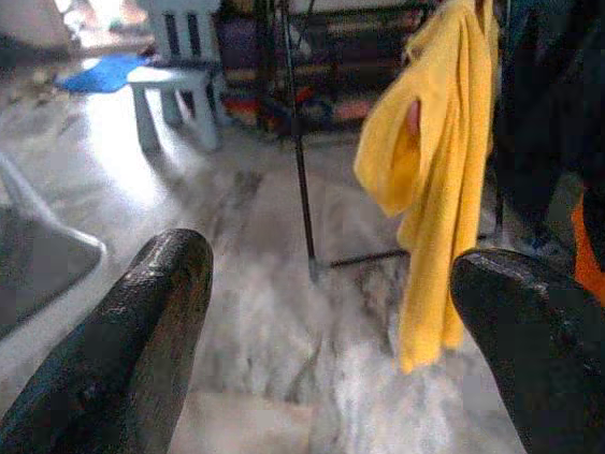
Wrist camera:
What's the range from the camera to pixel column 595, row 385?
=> The camera is 5.9cm from pixel column 595, row 385.
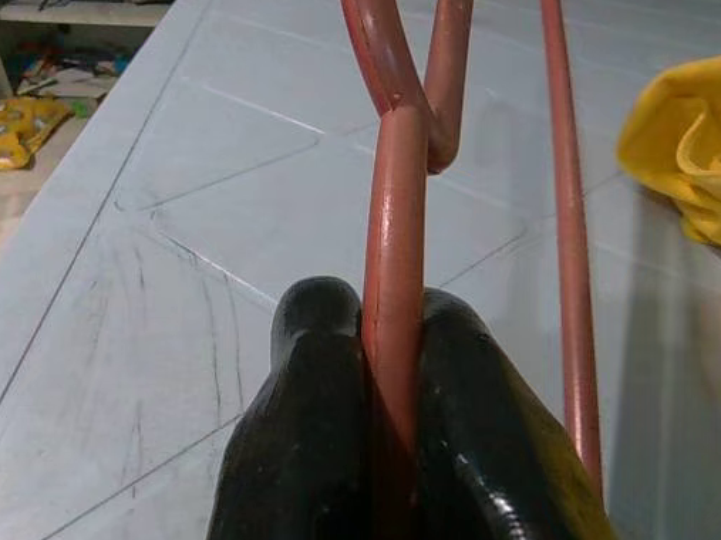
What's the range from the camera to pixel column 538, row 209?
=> The camera is 26.7cm from pixel column 538, row 209.
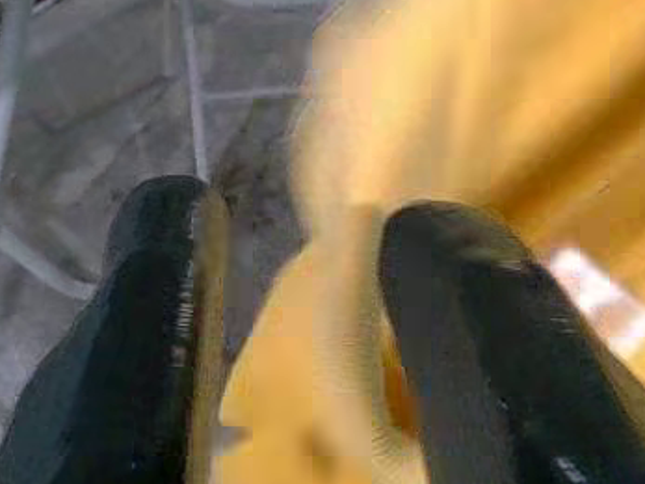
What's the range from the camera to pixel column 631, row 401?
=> The camera is 6.6cm from pixel column 631, row 401.
